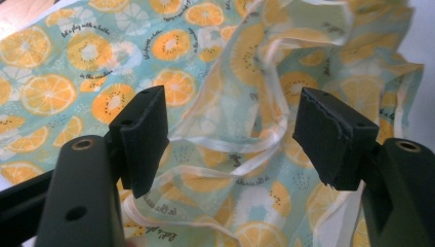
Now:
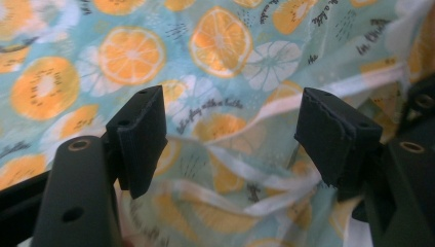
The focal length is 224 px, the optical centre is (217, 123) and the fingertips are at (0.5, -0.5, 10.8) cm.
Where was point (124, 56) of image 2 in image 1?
[169, 87]
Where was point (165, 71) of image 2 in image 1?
[195, 99]
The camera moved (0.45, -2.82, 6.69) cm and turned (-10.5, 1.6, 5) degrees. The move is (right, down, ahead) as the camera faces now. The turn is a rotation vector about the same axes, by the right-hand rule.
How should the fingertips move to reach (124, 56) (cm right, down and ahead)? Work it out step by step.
Match in image 1: (169, 87)
Lens distortion: small
Corrected for the turn = (169, 87) rotated by (10.5, -1.6, -5) degrees = (155, 48)
Shift in x = 155 - 124 = 31 px
Pixels from centre = 155 - 217 = -62 px
Depth = (focal length * move right - pixels from centre * move ahead) / shift = (224 * 0.45 - (-62) * 6.69) / 31 = (100.8 - (-414.78)) / 31 = 515.58 / 31 = 16.6 cm
Right of the camera = (x - centre x) * depth / focal length = (124 - 217) * 16.6 / 224 = -6.9 cm
Down from the camera = (y - centre y) * depth / focal length = (56 - 123) * 16.6 / 224 = -5.0 cm
Offset = (right, down, depth) - fingertips = (-6.9, -5.0, 16.6) - (0.5, -0.5, 10.8) = (-7.4, -4.5, 5.8) cm
Between the fingers? no
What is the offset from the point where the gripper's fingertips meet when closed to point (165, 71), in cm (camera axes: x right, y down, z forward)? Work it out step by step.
Match in image 1: (195, 99)
Lens distortion: small
Corrected for the turn = (195, 99) rotated by (10.5, -1.6, -5) degrees = (184, 58)
Shift in x = 184 - 165 = 19 px
Pixels from centre = 184 - 217 = -33 px
Depth = (focal length * move right - pixels from centre * move ahead) / shift = (224 * 0.45 - (-33) * 6.69) / 19 = (100.8 - (-220.77)) / 19 = 321.57 / 19 = 16.9 cm
Right of the camera = (x - centre x) * depth / focal length = (165 - 217) * 16.9 / 224 = -3.9 cm
Down from the camera = (y - centre y) * depth / focal length = (71 - 123) * 16.9 / 224 = -3.9 cm
Offset = (right, down, depth) - fingertips = (-3.9, -3.9, 16.9) - (0.5, -0.5, 10.8) = (-4.4, -3.4, 6.1) cm
Between the fingers? no
